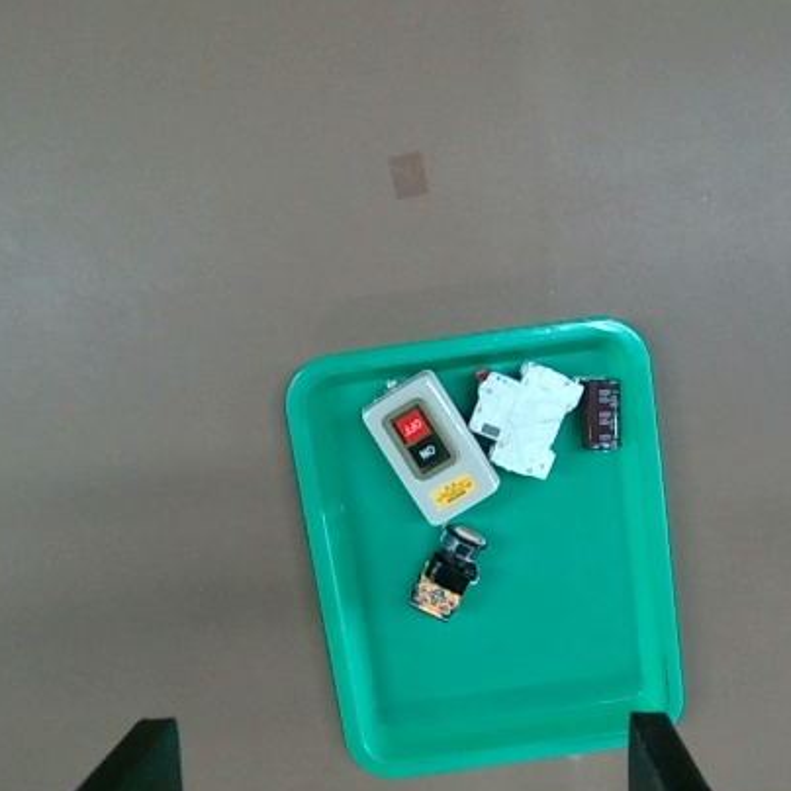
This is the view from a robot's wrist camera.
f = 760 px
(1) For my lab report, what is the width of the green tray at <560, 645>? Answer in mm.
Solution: 268 mm
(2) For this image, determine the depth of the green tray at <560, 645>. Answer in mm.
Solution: 604 mm
